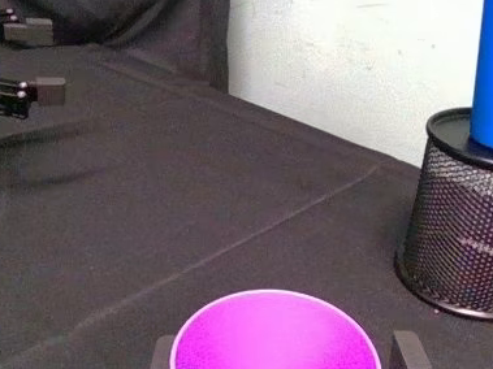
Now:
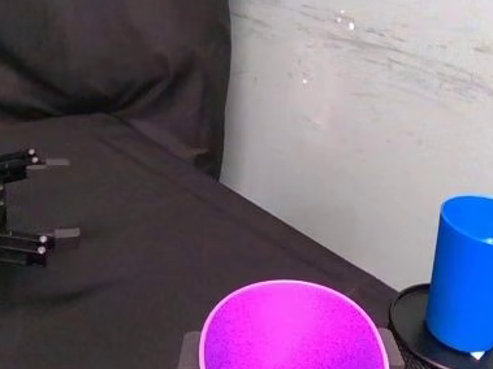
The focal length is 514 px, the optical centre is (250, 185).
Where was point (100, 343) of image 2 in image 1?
[95, 216]
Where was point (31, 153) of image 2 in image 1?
[9, 12]
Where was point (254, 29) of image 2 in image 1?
out of view
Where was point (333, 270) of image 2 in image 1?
[351, 155]
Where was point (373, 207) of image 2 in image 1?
[386, 128]
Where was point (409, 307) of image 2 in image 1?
[449, 127]
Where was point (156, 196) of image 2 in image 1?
[154, 103]
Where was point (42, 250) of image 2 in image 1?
[22, 94]
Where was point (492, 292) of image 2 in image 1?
out of view
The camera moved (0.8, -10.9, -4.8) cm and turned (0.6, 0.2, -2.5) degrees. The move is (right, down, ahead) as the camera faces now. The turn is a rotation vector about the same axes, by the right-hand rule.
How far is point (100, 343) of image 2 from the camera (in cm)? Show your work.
Same point in image 1: (95, 216)
Lens distortion: small
With the camera's turn undone = (95, 216) rotated by (-0.6, -0.2, 2.5) degrees = (92, 215)
Disparity in y = 215 - 343 = -128 px
Pixels from centre = 215 - 185 = 30 px
Depth = (focal length × move down - pixels from centre × move ahead) / disparity = (514 × (-10.9) - 30 × (-4.8)) / (-128) = (-5602.6 - (-144)) / (-128) = -5458.6 / (-128) = 42.6 cm
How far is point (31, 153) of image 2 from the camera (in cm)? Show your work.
Same point in image 1: (9, 12)
Lens distortion: small
With the camera's turn undone = (9, 12) rotated by (-0.6, -0.2, 2.5) degrees = (15, 7)
Disparity in y = 7 - 153 = -146 px
Pixels from centre = 7 - 185 = -178 px
Depth = (focal length × move down - pixels from centre × move ahead) / disparity = (514 × (-10.9) - (-178) × (-4.8)) / (-146) = (-5602.6 - 854.4) / (-146) = -6457 / (-146) = 44.2 cm
